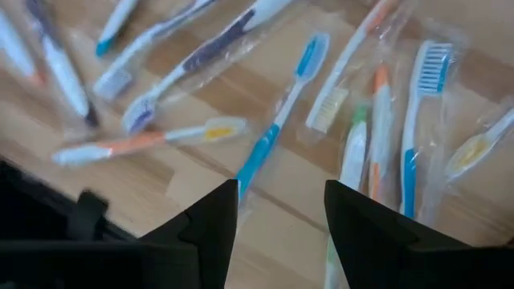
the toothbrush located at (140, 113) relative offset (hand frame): Left by 98 millimetres, then up by 10 millimetres, then forward by 95 millimetres
